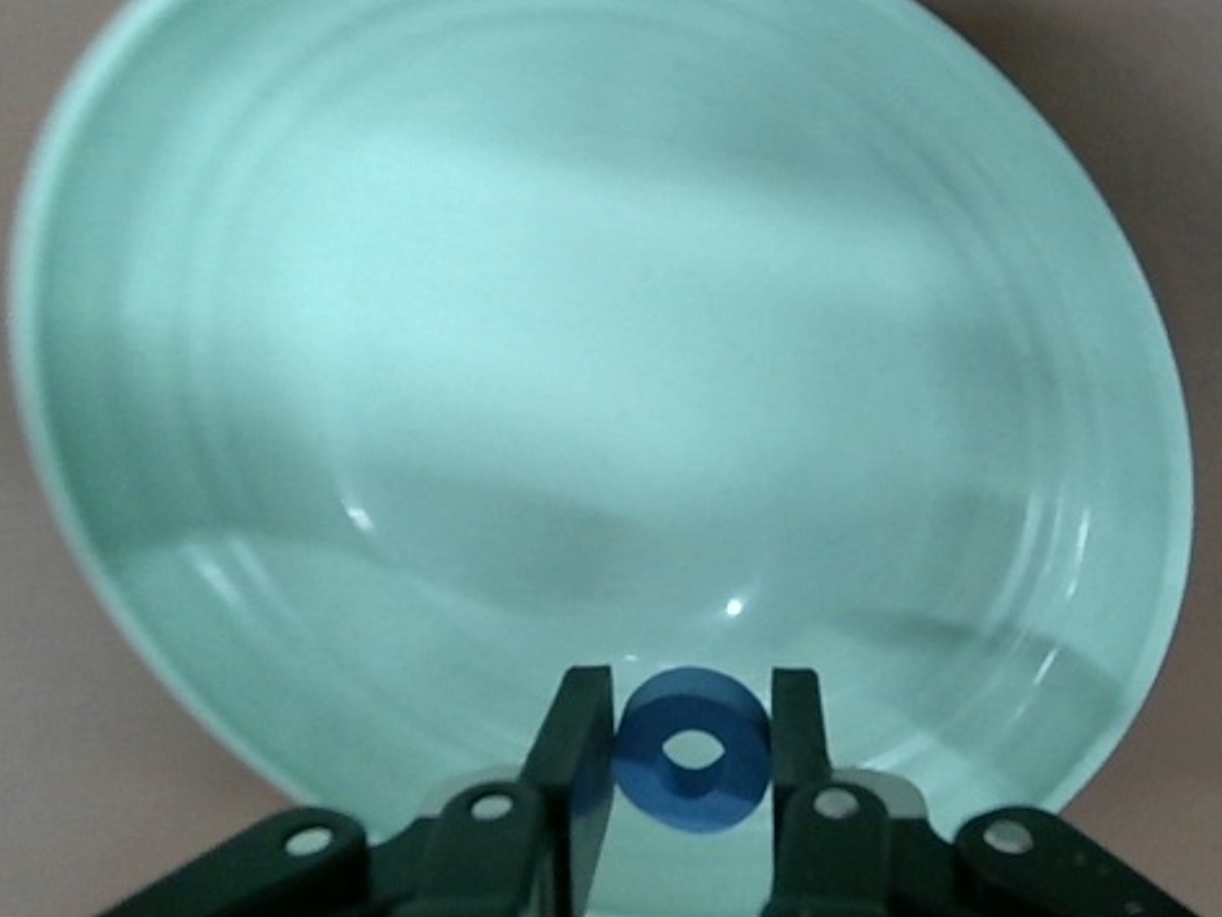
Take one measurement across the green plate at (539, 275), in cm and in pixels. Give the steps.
True size ~ 18.6 cm
Edges: (14, 350), (1166, 344)
Size in pixels = sqrt((1166 - 14)**2 + (350 - 344)**2) = 1152 px
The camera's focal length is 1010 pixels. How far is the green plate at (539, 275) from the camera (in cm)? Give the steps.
Depth = focal length * true size / size in pixels = 1010 * 18.6 / 1152 = 16.3 cm
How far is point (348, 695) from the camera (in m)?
0.21
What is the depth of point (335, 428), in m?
0.19
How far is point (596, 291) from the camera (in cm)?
17.2
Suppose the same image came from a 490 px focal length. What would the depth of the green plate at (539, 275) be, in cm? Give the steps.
Depth = focal length * true size / size in pixels = 490 * 18.6 / 1152 = 7.9 cm
